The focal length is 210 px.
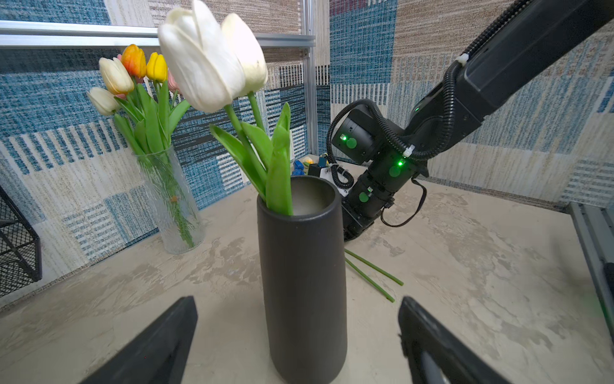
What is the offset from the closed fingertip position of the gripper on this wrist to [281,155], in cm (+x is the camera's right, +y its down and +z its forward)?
(-0.7, -6.7, 3.0)

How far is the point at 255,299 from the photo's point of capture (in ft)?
1.130

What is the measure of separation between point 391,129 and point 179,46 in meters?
0.275

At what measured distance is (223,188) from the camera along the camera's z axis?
673mm

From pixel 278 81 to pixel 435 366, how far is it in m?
0.775

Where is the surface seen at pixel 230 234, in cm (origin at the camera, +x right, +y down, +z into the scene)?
(-14.7, 10.4, 49.2)

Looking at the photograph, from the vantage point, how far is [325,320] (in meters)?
0.200

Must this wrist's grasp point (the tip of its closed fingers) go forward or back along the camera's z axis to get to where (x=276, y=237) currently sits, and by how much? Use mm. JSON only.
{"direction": "forward", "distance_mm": 70}

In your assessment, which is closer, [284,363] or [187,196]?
[284,363]

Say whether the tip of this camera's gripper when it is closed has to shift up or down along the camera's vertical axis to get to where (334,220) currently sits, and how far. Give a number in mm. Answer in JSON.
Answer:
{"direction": "up", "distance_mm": 25}

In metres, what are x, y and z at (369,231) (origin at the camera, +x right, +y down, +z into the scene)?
(0.159, 0.093, 0.459)

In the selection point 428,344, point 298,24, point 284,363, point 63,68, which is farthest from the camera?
point 298,24

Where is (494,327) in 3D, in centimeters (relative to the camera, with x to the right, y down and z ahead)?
(26.1, 17.4, 28.1)

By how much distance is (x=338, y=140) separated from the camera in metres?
0.326

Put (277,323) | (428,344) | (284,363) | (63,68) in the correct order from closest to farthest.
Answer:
1. (428,344)
2. (277,323)
3. (284,363)
4. (63,68)

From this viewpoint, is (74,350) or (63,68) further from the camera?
(63,68)

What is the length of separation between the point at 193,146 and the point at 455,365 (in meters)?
0.627

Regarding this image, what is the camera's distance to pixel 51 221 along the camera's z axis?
16.18 inches

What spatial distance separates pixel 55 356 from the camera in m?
0.294

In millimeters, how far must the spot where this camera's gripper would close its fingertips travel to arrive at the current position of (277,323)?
136

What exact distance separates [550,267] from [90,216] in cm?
85.4

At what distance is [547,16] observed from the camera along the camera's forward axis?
19.2cm

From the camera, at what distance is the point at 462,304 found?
0.309m

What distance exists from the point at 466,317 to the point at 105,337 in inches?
20.17

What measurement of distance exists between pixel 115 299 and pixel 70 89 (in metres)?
0.362

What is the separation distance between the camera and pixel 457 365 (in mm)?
64

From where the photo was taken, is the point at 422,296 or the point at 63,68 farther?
the point at 63,68
